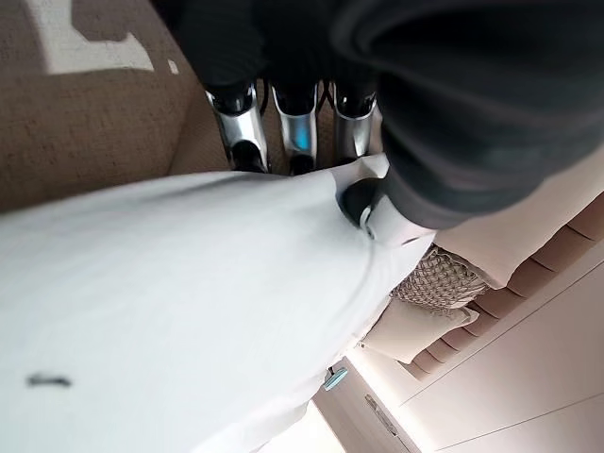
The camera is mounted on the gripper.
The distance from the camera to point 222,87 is 10.1 centimetres.
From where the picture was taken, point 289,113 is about 13.3 centimetres away.
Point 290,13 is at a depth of 7.2 centimetres.
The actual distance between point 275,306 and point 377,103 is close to 8.5 centimetres.
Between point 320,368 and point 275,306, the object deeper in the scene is point 320,368.
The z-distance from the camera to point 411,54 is 5.6 centimetres.
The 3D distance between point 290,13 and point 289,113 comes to 6.2 centimetres.
